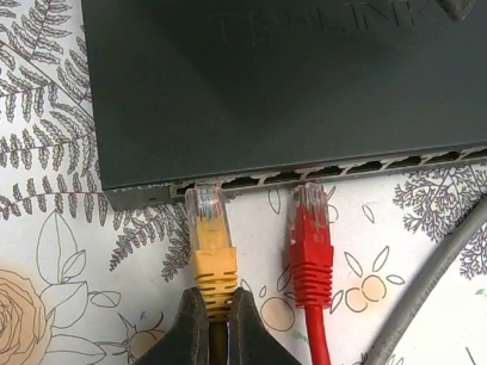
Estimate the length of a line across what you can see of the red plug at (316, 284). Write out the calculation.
True size: about 1.2 cm
Edge pixels: (293, 285), (330, 284)
Size in the image = sqrt((330 - 293)^2 + (285 - 284)^2) = 37 px
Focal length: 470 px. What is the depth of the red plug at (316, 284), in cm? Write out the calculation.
Depth = focal length * true size / size in the image = 470 * 1.2 / 37 = 15.2 cm
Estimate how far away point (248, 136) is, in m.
0.148
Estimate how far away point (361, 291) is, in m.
0.170
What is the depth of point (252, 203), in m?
0.171
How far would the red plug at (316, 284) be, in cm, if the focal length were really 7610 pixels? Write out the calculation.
Depth = focal length * true size / size in the image = 7610 * 1.2 / 37 = 246.8 cm
